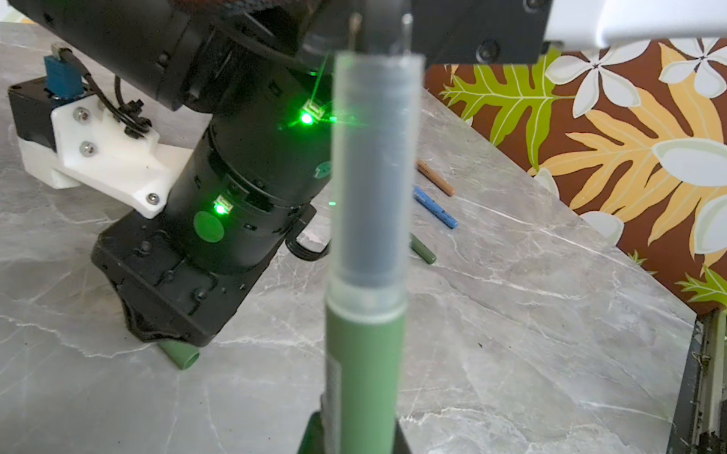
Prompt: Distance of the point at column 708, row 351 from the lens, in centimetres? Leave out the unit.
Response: 53.6

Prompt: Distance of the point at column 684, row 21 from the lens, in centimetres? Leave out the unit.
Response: 10.5

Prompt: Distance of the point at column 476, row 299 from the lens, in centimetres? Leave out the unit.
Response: 41.8

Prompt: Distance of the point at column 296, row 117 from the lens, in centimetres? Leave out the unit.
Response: 14.0

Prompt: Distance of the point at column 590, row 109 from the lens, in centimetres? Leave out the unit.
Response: 65.2

